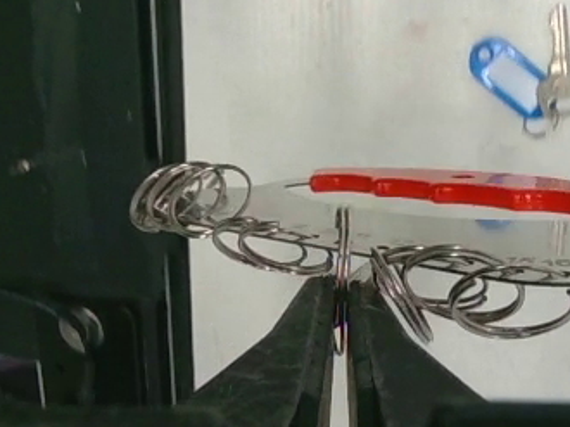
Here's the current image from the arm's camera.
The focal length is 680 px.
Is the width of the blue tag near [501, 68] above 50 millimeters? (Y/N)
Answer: N
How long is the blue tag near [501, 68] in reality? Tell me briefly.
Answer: Maybe 39 millimeters.
